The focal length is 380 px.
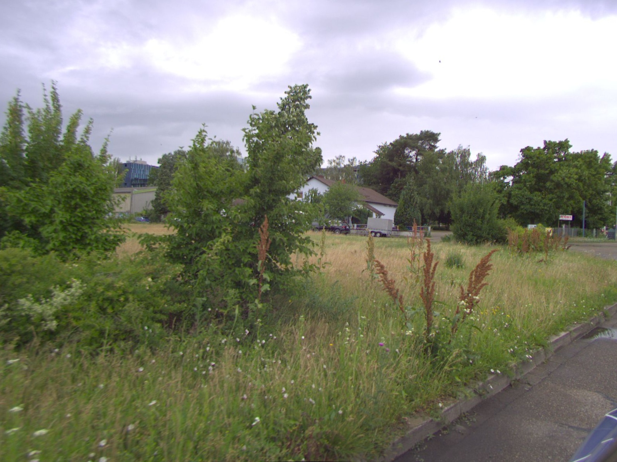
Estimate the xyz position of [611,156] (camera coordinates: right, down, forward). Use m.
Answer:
(48.49, -11.45, 60.93)

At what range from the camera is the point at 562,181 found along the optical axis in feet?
116

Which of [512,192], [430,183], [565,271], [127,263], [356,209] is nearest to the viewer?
[127,263]

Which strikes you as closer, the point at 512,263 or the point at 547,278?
the point at 547,278

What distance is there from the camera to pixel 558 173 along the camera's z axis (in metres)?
36.1

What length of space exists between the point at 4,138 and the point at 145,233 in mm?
2373

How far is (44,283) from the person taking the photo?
3.50 m

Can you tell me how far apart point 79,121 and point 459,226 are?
66.0 feet

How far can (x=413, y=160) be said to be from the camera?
79.1 m

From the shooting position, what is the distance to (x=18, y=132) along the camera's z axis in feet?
16.4

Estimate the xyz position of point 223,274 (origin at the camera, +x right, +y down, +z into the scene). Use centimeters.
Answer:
(-99, 49, 448)

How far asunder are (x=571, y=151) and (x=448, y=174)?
112 ft

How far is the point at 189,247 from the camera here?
4.98 meters

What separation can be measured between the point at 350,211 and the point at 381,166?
33.5 m

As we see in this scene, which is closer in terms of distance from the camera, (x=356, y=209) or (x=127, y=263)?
(x=127, y=263)

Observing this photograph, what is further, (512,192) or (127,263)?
(512,192)

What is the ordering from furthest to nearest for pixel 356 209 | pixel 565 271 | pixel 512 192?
pixel 356 209 → pixel 512 192 → pixel 565 271

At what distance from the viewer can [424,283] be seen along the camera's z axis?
260 inches

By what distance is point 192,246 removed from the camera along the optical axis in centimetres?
498

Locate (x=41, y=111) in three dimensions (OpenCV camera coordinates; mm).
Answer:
(-3916, -1689, 5622)

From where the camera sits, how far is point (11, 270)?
333 cm

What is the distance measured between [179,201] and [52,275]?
4.83ft

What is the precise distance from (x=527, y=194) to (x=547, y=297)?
34141 millimetres
